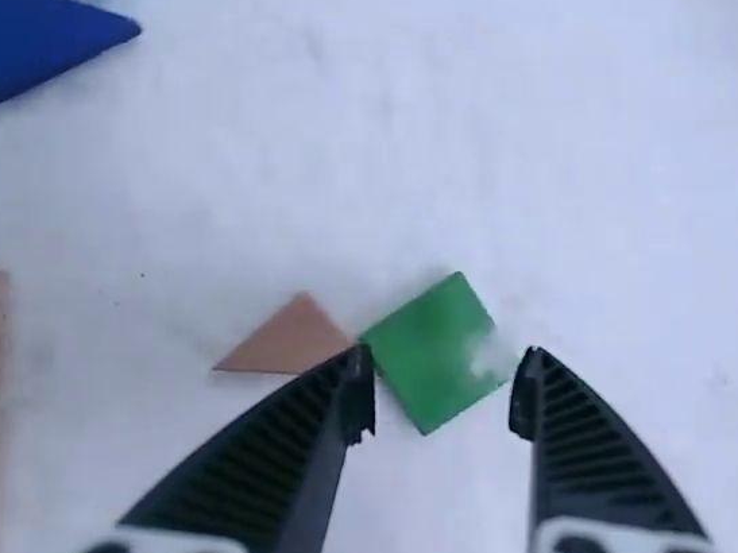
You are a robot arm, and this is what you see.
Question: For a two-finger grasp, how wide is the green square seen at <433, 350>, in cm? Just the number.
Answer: 3.6

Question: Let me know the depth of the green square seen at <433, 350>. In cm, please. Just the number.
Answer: 17.8

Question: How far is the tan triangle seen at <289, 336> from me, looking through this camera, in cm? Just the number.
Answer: 17.6

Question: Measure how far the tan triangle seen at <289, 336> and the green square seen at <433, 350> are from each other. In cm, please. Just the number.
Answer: 4.2

